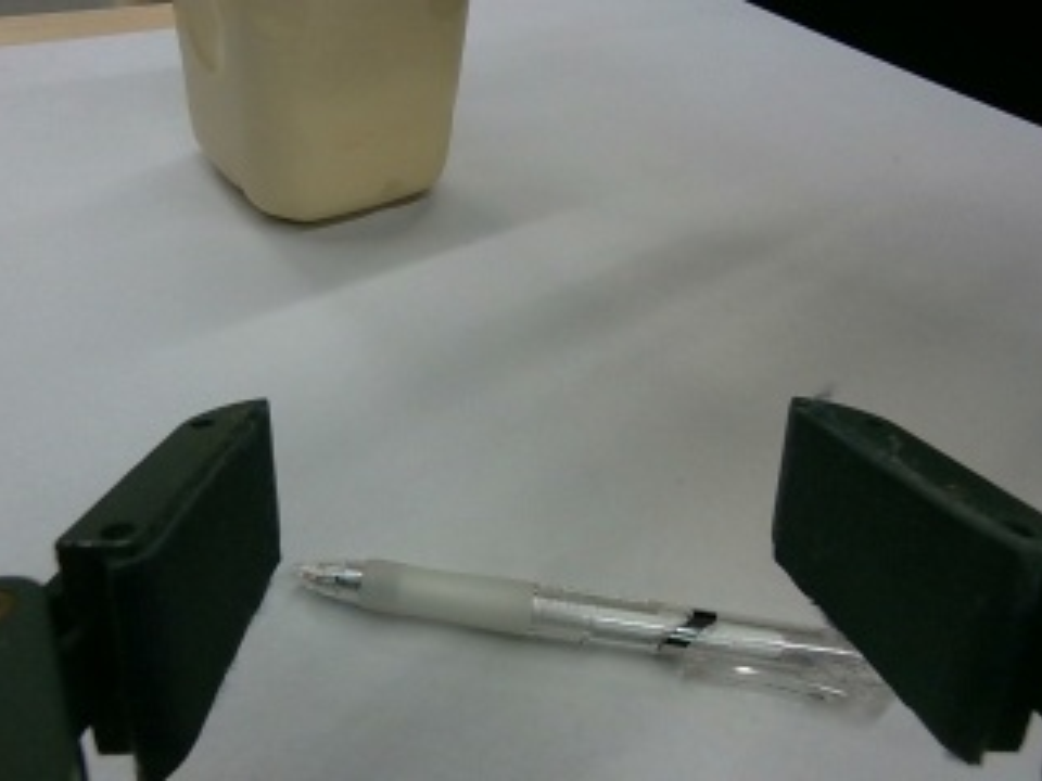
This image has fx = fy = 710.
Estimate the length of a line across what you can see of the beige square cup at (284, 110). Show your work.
True size ~ 9.5 cm
Opposite edges: (190, 110), (450, 110)
Size in the image = 450 - 190 = 260 px
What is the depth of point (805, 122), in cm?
41.3
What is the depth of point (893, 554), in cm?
7.8
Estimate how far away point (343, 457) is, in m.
0.192
